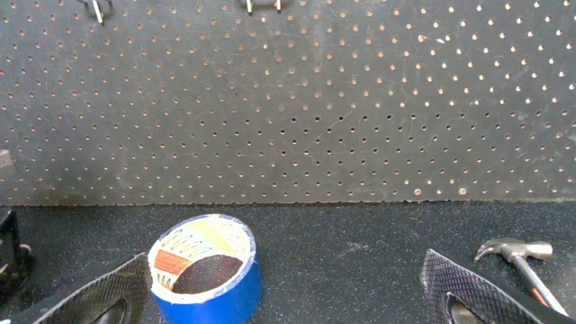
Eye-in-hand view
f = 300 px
right or left: where does the blue tape at (229,307) have to go to get to the hammer at (515,250)?
right
Reply with right or left: which side of the tape roll at (202,257) is the hammer at (515,250) on in the image?
right
On screen, relative to the hammer at (515,250), is the blue tape at (229,307) up or down?
down
moving the gripper 60 millimeters forward: do the fingertips end up short of the hammer at (515,250)?
yes
Looking at the picture, is the blue tape at (229,307) down or up from the tape roll at (202,257)? Just say which.
down
